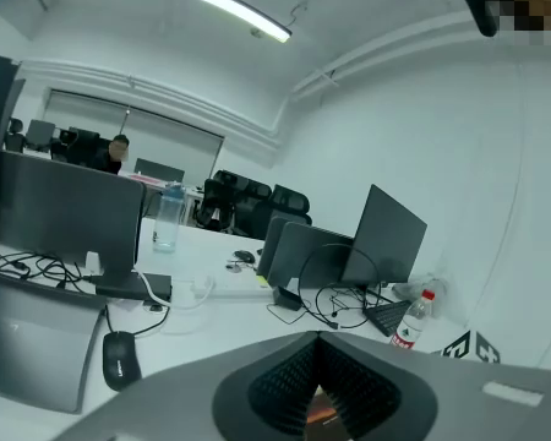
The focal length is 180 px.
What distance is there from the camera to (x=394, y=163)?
1.346 meters

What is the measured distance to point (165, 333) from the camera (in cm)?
31.8

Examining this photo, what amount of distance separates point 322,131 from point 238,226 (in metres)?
1.779

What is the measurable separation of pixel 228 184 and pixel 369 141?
6.015 ft

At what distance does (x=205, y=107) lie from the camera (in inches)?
104.68

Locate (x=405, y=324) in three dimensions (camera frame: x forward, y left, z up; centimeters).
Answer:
(34.3, -31.9, -26.0)

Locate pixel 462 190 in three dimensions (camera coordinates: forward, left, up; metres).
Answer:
(0.812, -1.172, 0.234)

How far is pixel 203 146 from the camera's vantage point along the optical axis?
10.601ft

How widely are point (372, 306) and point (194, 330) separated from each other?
2.239 ft

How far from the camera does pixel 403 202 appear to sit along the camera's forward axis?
47.21 inches

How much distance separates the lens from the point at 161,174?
9.298 ft

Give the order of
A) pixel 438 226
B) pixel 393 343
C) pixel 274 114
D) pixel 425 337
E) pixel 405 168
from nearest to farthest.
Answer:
pixel 393 343
pixel 425 337
pixel 438 226
pixel 405 168
pixel 274 114

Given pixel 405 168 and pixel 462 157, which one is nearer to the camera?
pixel 462 157

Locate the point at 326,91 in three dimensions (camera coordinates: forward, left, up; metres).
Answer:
(2.734, -0.755, 2.206)

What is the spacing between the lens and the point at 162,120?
2.902m

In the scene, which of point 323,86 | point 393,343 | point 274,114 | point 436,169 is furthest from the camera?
point 274,114

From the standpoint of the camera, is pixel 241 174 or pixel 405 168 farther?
pixel 241 174

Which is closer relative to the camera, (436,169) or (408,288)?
(408,288)

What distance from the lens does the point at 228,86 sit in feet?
9.357

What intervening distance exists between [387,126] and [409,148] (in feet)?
1.339

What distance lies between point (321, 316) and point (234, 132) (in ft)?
11.088

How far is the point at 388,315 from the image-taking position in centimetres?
56.7

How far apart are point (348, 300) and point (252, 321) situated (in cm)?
44.1
